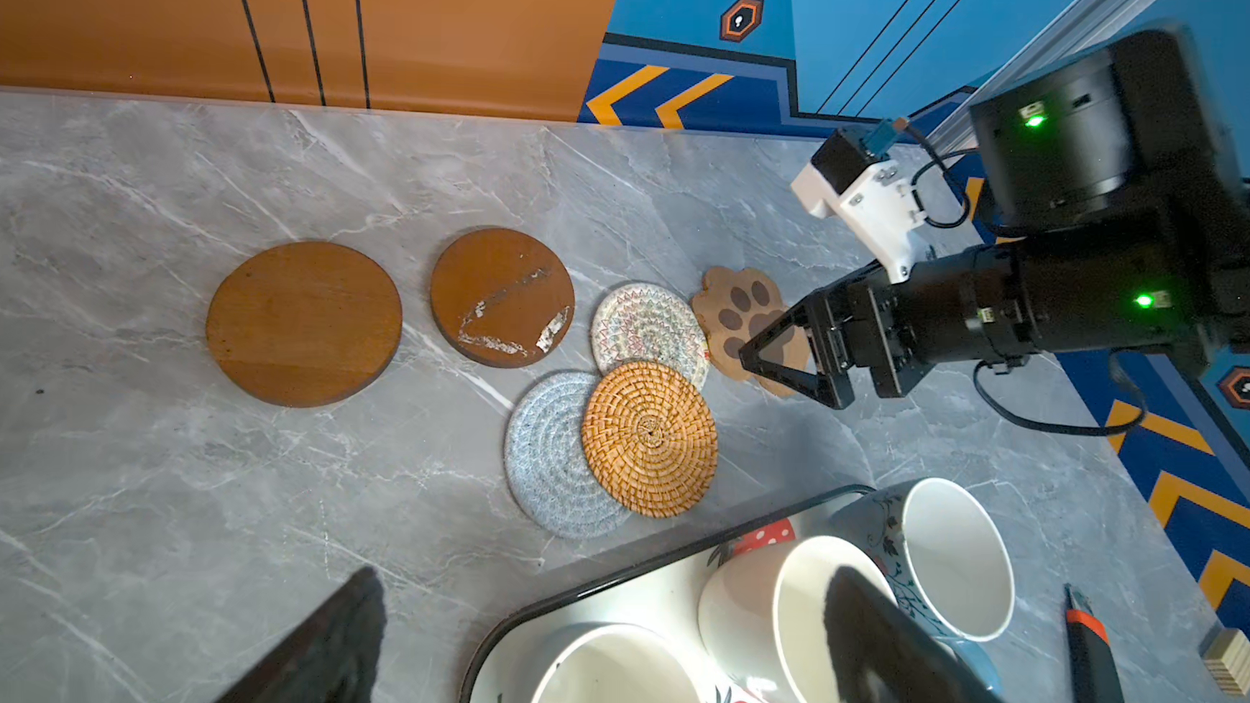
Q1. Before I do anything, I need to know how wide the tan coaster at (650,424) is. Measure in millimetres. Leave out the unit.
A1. 107

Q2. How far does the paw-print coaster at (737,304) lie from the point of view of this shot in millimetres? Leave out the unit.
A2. 449

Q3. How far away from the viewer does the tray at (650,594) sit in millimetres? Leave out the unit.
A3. 319

